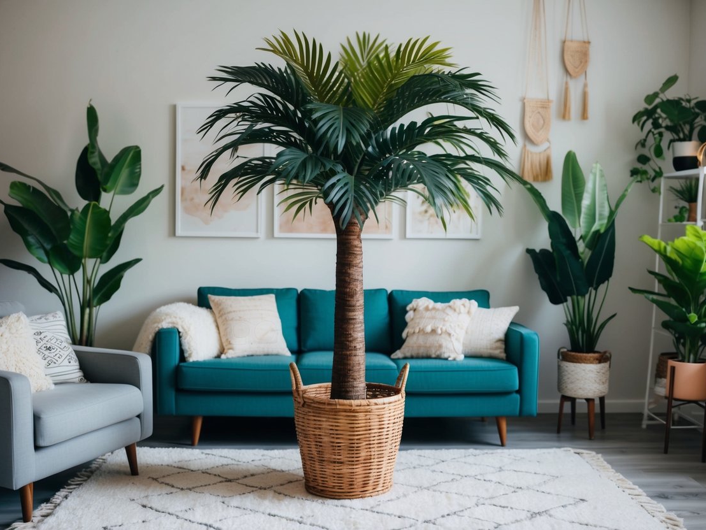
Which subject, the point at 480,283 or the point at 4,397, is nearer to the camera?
the point at 4,397

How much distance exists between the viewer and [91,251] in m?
3.80

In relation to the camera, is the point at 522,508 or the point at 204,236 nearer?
the point at 522,508

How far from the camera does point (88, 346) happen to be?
13.1 ft

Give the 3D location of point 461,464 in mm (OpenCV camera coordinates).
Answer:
(553, 1010, 3265)

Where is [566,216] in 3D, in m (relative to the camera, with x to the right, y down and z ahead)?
(1.35, -0.31, 4.08)

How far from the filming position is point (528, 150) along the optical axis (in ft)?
14.3

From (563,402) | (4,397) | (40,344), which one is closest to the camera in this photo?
(4,397)

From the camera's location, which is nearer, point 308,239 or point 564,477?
point 564,477

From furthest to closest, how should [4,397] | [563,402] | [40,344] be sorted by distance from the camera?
1. [563,402]
2. [40,344]
3. [4,397]

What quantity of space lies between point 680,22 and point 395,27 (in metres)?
1.96

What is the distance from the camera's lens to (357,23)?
14.0 feet

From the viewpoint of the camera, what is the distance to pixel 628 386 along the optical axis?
14.6 ft

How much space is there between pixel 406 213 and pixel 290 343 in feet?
3.84

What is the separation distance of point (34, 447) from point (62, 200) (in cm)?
185

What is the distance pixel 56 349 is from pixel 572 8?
383 centimetres

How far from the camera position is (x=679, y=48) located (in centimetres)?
441

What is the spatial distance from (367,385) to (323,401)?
39cm

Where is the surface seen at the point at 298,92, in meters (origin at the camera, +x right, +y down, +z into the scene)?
(-0.23, -0.73, 2.74)

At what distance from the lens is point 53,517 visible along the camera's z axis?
8.36 feet

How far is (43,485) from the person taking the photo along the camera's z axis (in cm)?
296

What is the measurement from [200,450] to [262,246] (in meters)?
1.43

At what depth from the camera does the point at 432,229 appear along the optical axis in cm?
436
